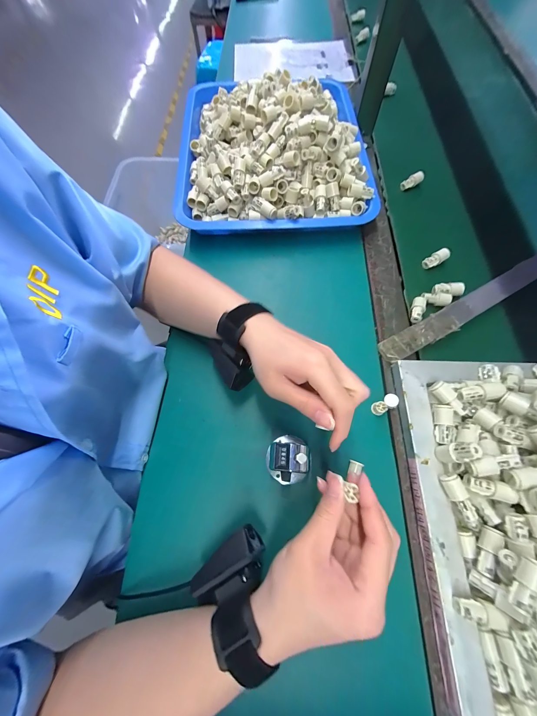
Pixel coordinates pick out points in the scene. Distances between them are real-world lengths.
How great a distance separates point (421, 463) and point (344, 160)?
18.29 inches

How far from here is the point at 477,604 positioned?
234 millimetres

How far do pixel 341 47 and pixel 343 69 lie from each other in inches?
3.23

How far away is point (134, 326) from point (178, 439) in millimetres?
153

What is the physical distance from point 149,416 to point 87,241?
0.198m

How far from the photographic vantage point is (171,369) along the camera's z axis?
0.351 m

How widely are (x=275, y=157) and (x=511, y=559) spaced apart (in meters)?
0.573

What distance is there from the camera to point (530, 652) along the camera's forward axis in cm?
20.9

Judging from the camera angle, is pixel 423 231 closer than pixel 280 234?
No

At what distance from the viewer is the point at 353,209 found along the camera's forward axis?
419mm

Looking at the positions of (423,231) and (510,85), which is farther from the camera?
(510,85)

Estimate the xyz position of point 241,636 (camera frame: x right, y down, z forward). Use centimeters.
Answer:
(-1.9, 19.9, 18.5)

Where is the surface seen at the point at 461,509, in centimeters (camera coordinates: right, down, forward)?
(19.6, 15.4, 26.3)

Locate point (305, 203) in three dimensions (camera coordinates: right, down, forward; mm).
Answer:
(60, -251, 421)

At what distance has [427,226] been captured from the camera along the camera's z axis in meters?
0.515

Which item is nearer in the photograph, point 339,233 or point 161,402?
point 161,402

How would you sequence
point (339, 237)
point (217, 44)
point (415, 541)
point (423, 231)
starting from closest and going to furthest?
point (415, 541), point (339, 237), point (423, 231), point (217, 44)

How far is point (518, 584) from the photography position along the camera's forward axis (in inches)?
8.49

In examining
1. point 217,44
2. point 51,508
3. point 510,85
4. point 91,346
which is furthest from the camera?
point 217,44

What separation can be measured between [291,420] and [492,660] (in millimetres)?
278

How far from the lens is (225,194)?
423 millimetres

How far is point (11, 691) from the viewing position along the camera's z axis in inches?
7.05

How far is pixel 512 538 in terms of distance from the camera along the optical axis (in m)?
0.242
